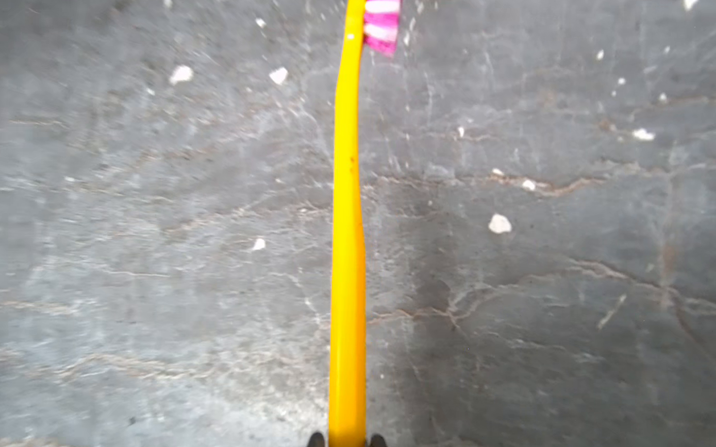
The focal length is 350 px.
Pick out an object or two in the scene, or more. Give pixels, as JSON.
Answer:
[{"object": "toothbrush", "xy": [347, 263]}]

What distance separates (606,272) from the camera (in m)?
0.121

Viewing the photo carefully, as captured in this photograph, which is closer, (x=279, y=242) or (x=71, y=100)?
(x=279, y=242)

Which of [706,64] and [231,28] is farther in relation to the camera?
[231,28]

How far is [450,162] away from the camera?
13.9 cm

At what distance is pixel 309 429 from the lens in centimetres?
13.4

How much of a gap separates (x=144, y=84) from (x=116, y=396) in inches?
5.58

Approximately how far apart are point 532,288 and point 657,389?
1.89 inches

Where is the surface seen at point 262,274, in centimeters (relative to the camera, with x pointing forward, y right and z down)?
(14.8, -4.2, 2.1)

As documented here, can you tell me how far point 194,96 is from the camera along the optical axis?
17.0 centimetres

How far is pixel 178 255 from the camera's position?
0.158 metres

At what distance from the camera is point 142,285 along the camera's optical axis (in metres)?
0.160

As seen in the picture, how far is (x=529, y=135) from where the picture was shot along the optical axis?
0.134 metres

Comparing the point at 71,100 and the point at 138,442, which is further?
the point at 71,100

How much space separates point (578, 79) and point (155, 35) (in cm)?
19.3

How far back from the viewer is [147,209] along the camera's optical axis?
0.544 ft

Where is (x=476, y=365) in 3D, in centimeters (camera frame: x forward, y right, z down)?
(12.5, 4.3, 4.9)

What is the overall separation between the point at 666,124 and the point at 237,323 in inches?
6.94
